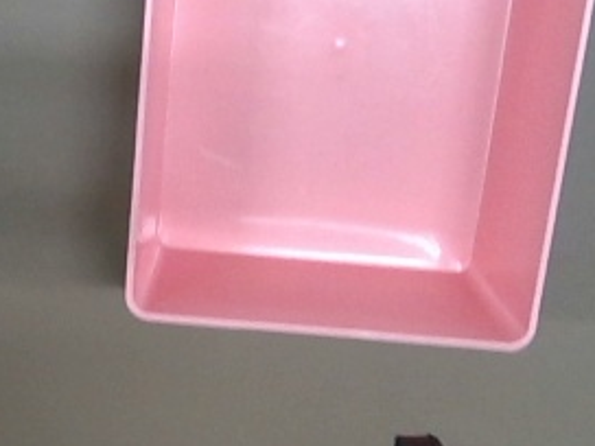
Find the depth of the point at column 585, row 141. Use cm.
About 59.1 centimeters.
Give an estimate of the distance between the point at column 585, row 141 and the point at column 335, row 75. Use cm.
My estimate is 17.5 centimeters.
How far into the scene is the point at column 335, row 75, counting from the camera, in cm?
56.2 centimeters.
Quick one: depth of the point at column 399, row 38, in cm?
Maybe 55.8 centimeters.
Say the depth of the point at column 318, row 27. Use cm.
I'd say 55.1 centimeters.
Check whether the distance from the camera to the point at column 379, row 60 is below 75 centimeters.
yes
